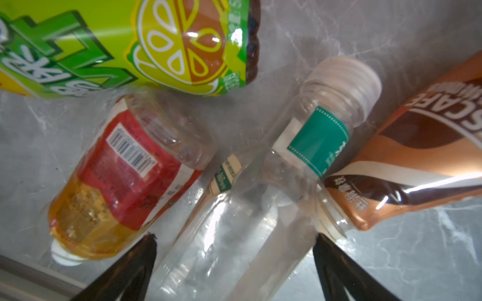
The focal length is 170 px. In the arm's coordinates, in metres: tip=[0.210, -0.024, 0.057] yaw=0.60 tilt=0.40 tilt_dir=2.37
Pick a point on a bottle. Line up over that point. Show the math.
Bottle: pixel (151, 152)
Where the gripper would land: (238, 206)
Offset right in the picture ≈ -0.040 m
Offset up in the picture ≈ 0.050 m
Picture right, in the arm's axes = (cos(yaw), sin(yaw)) = (cos(0.60), sin(0.60)) = (0.825, 0.565)
Picture up, in the arm's axes = (-sin(yaw), cos(yaw)) = (-0.565, 0.825)
Move = offset right × picture right + offset up × picture up = -0.040 × (0.825, 0.565) + 0.050 × (-0.565, 0.825) = (-0.061, 0.019) m
Goal = tip + move = (0.210, -0.024) + (-0.061, 0.019) = (0.149, -0.005) m
Distance to move = √((-0.061)² + 0.019²) = 0.064 m
Lined up already (within 0.02 m)? 0.064 ≥ 0.02, so no
